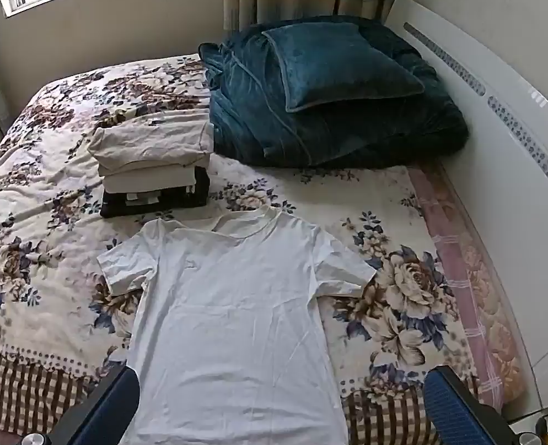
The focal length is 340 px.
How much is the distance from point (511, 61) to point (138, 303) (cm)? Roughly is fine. 137 centimetres
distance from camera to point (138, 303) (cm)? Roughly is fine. 77 centimetres
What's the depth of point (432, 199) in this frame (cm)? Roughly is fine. 108 centimetres
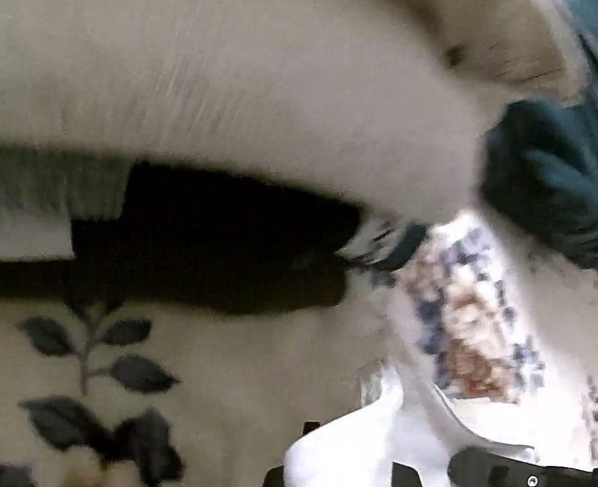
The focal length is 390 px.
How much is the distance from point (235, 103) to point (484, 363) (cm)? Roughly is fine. 25 centimetres
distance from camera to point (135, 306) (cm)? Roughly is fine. 14 centimetres
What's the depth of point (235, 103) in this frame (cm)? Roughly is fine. 8 centimetres
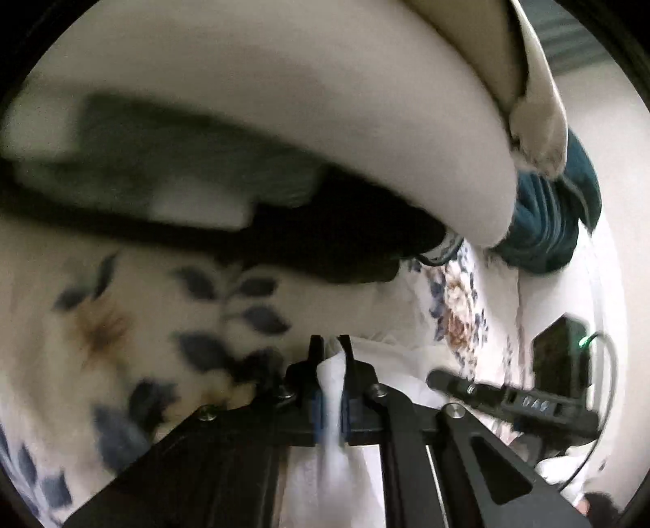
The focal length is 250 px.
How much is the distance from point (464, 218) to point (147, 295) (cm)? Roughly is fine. 13 centimetres
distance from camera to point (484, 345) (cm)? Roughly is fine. 29 centimetres
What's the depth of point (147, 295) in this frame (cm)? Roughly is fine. 8 centimetres
